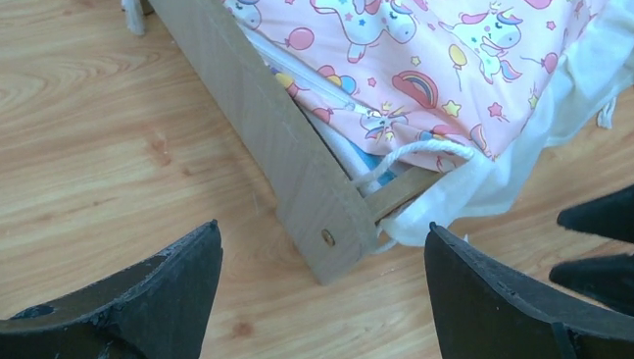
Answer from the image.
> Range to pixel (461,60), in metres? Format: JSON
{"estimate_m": 0.256}
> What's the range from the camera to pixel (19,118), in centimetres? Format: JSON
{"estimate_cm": 36.7}
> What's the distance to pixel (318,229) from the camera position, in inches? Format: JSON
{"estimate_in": 11.1}
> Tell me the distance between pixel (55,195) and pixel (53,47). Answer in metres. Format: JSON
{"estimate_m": 0.147}
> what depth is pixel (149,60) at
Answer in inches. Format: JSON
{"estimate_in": 16.1}
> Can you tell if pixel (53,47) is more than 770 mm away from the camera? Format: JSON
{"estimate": false}
